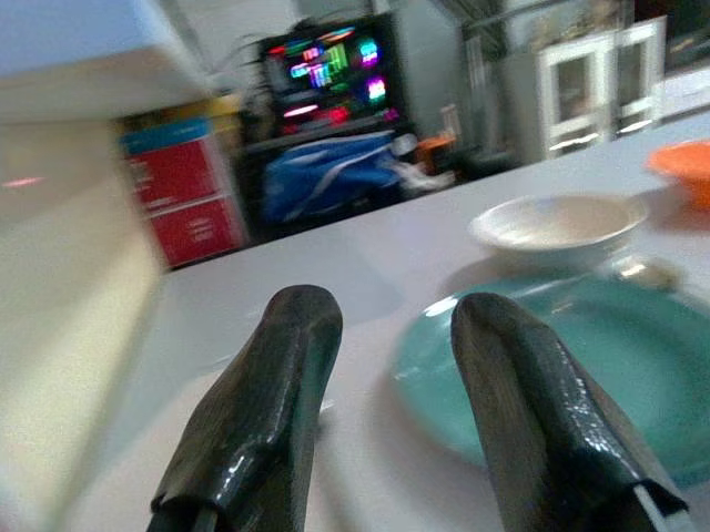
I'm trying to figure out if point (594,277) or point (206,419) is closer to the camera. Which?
point (206,419)
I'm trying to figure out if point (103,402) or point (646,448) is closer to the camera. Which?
point (646,448)
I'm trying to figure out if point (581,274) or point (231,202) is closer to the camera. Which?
point (581,274)
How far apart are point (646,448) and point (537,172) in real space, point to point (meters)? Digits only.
0.822
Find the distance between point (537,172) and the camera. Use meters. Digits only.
0.807
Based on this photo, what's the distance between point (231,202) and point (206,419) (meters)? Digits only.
0.794
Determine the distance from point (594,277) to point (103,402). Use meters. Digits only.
0.437
